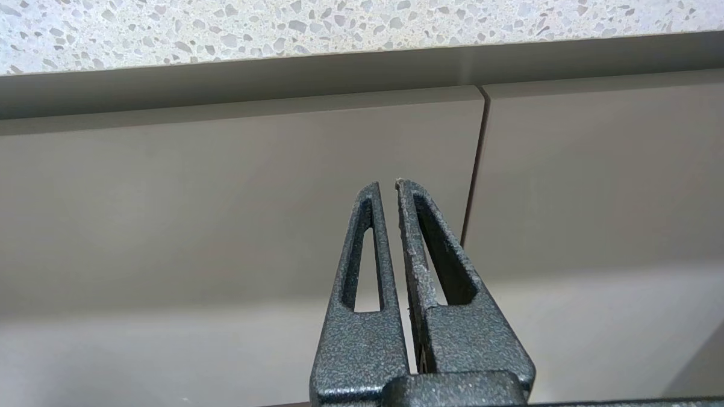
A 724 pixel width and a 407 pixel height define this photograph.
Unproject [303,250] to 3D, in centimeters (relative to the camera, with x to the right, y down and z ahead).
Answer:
(-5.3, 4.3, 35.4)

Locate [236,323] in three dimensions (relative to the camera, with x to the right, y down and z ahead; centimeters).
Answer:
(-12.8, 12.1, 39.3)

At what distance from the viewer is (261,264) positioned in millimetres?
358

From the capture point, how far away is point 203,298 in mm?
378

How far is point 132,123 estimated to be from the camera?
0.24 m

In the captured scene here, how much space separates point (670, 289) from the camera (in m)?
0.41

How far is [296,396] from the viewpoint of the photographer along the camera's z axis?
19.66 inches

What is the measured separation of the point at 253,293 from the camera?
14.76 inches

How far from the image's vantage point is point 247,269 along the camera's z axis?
360mm

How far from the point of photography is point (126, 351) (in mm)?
419

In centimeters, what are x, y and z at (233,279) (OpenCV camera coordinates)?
(-12.1, 7.1, 36.5)

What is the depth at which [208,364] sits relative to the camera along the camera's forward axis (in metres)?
0.43
